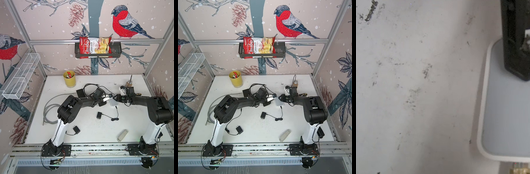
Tell me the distance between point (419, 127) and point (479, 3). I need it in inches. A rough figure will do. Return JSON.
Answer: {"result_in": 4}
Tell me the distance between point (418, 56) and point (417, 154). I need it in inches. A rough figure will do. Return JSON.
Answer: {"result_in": 3}
Tell me the distance between point (437, 70) and point (426, 19). I need it in inches. A rough figure will do. Return JSON.
Answer: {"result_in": 2}
